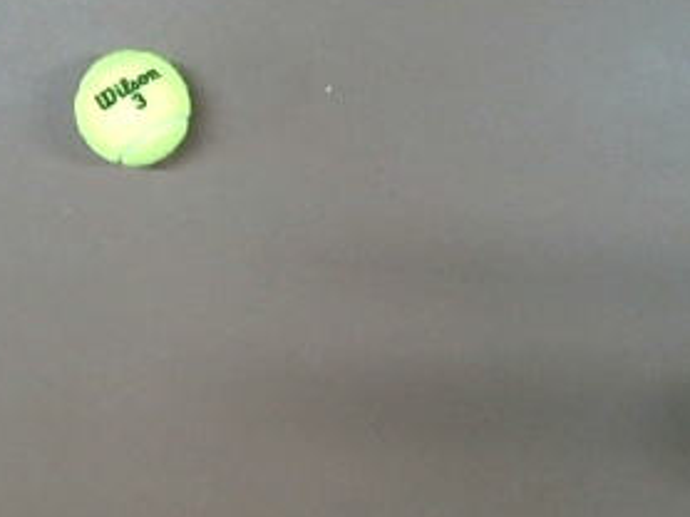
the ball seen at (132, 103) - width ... 6.7 cm
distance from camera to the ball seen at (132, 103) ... 55.3 cm
